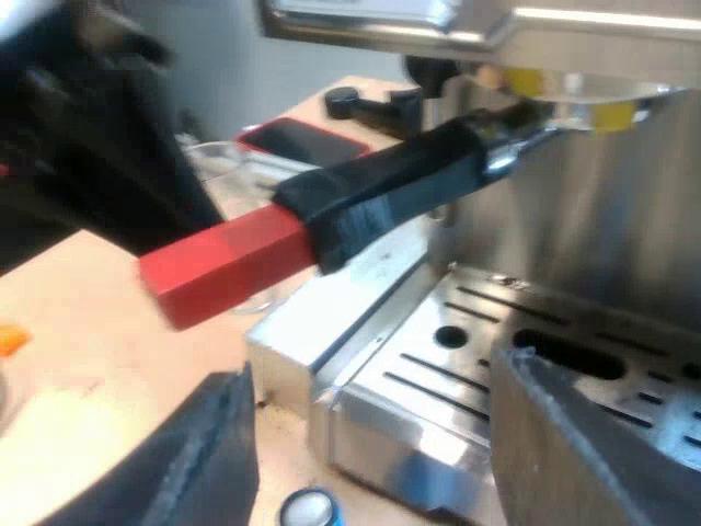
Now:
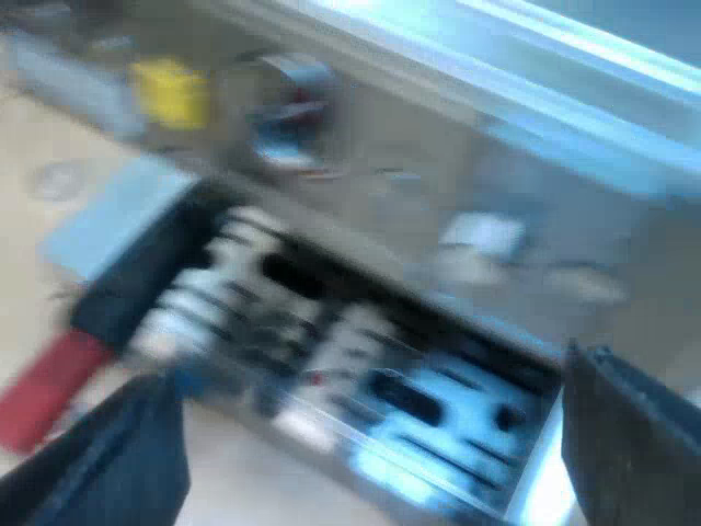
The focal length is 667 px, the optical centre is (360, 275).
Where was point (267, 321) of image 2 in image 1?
hidden
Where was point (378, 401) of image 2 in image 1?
out of view
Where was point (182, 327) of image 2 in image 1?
[436, 400]
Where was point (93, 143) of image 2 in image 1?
hidden
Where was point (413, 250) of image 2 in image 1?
out of view
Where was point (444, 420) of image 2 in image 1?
out of view
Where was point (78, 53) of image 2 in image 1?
out of view
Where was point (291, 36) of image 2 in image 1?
out of view
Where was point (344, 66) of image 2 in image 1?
out of view
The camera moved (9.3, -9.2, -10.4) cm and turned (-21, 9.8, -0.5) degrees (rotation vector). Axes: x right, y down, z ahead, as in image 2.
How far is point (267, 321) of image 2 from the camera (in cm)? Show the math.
Match in image 1: hidden, so can't triangulate
Estimated depth: about 42.8 cm
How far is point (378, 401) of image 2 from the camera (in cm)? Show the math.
Match in image 1: out of view, so can't triangulate
Estimated depth: about 40.0 cm
